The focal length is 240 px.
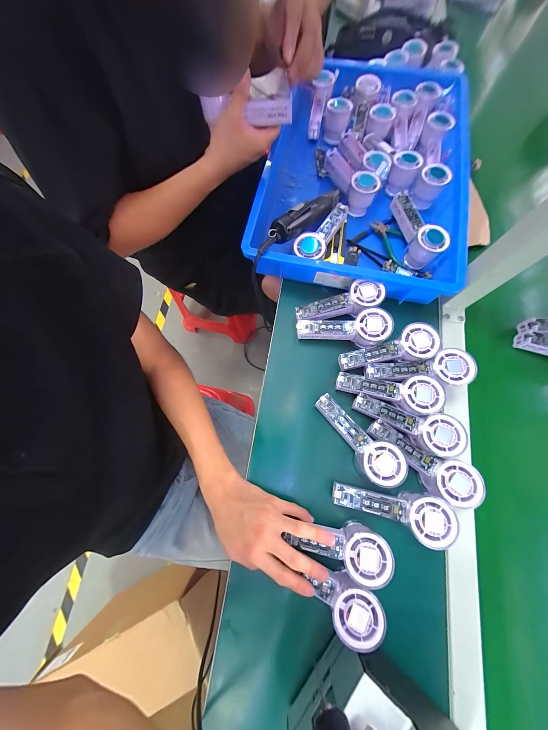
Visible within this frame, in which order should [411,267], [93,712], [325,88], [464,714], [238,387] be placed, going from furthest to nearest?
[238,387], [325,88], [411,267], [464,714], [93,712]

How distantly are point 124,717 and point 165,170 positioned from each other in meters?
0.700

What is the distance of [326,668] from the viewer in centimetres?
28.2

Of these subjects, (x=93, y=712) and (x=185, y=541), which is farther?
(x=185, y=541)

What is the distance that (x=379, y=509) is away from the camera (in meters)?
0.316

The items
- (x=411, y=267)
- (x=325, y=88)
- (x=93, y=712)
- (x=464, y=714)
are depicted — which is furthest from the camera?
(x=325, y=88)

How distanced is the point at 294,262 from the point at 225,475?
352 millimetres

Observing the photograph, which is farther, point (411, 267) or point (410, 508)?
point (411, 267)

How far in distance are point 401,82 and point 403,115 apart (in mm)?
100

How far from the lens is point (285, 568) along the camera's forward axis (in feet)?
0.945

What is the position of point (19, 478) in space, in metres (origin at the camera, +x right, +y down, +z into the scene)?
(-0.207, 0.092, 0.191)

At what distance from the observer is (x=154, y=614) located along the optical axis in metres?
0.639

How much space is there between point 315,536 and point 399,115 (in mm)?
826

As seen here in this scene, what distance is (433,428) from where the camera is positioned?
0.330 metres

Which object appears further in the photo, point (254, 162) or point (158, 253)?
point (158, 253)

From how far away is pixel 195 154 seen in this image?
40.1 cm

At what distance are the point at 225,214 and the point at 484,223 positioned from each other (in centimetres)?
55.5

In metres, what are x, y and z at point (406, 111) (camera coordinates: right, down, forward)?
(0.298, -0.570, 0.529)

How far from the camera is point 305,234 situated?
41.5 cm

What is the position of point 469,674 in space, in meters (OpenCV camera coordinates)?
(0.254, 0.402, 0.305)

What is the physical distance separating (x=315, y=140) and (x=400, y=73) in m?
0.216

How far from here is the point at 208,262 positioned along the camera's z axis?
2.013 feet

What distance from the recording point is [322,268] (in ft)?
1.270
